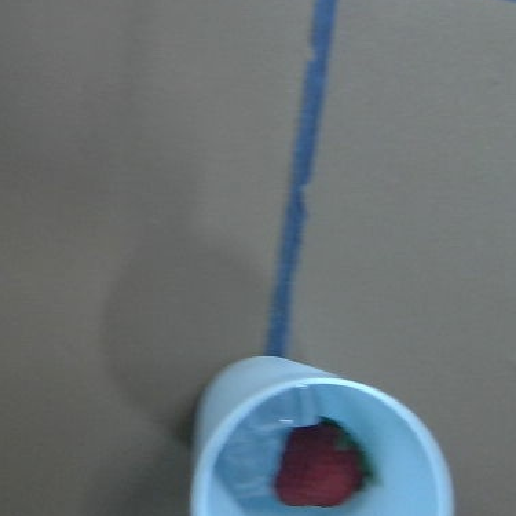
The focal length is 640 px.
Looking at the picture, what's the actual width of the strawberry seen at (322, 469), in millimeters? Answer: Approx. 33 mm
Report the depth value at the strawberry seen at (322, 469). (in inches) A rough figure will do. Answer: Approx. 9 in
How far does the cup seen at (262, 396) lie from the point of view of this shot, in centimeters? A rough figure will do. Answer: Approx. 20 cm
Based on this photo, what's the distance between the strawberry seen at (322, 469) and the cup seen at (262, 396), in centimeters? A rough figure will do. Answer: Approx. 7 cm
